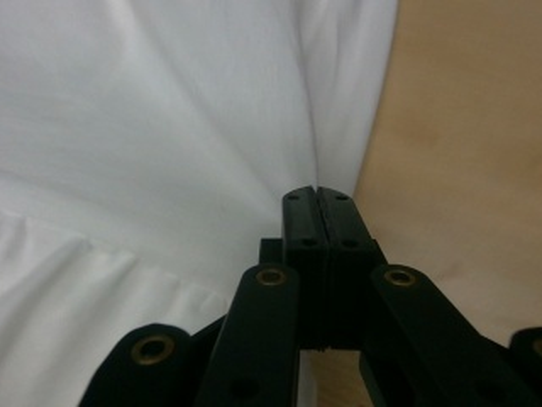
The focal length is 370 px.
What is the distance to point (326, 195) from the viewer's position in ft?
0.351

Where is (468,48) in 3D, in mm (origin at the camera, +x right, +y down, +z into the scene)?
(111, -88, 204)

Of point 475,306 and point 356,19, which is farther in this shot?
point 356,19

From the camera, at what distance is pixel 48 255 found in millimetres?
135

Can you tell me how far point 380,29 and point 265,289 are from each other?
19.2 cm

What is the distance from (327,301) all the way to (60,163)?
0.141m

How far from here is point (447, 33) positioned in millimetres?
210

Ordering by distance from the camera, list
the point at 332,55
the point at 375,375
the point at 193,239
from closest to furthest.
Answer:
the point at 375,375 < the point at 193,239 < the point at 332,55

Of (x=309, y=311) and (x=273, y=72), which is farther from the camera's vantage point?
(x=273, y=72)

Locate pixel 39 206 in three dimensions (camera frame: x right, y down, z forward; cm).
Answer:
(-9.6, 0.1, 15.3)

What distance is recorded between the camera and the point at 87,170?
162 millimetres

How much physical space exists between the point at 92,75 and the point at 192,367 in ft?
0.564

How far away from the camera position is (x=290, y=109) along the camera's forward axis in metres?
0.168

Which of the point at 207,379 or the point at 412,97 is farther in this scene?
the point at 412,97

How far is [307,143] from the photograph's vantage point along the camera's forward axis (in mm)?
162

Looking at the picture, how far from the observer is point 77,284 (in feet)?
0.412

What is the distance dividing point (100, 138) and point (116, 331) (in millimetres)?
93

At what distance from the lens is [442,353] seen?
0.052 metres

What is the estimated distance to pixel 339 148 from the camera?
0.547ft

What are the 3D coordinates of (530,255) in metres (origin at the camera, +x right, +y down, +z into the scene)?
(0.108, 0.022, 0.151)

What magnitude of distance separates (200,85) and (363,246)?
0.128 meters

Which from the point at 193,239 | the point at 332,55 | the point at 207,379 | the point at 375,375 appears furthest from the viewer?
the point at 332,55

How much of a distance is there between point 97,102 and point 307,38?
0.109 metres
